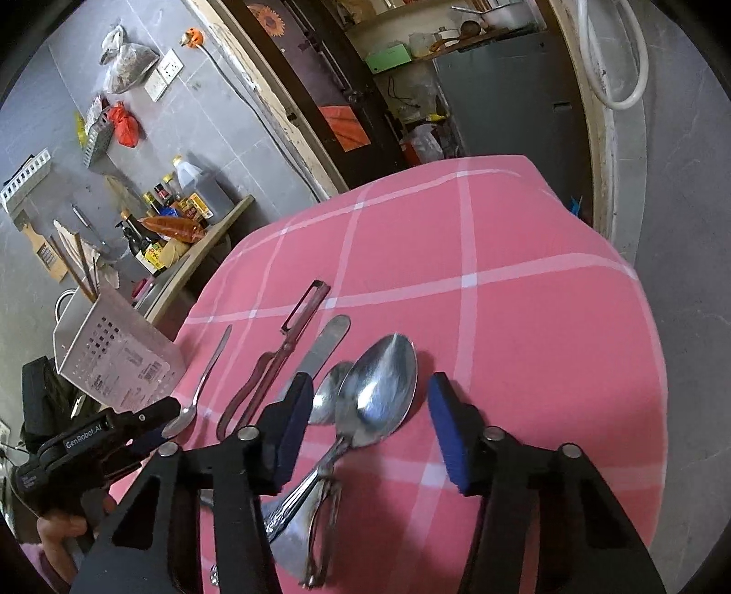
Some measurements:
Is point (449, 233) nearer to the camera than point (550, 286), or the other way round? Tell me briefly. Of point (449, 233) and point (550, 286), the one nearer the lens is point (550, 286).
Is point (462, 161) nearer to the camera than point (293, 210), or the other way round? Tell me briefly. Of point (462, 161) and point (293, 210), the one nearer the lens is point (462, 161).
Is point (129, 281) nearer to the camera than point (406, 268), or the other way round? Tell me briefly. Of point (129, 281) and point (406, 268), the one nearer the lens is point (406, 268).
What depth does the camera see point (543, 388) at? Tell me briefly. Along the camera's viewing axis, point (543, 388) is 9.1 cm out.
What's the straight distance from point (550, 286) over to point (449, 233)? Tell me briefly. Going straight from point (550, 286) to point (449, 233) covers 7.9 cm.
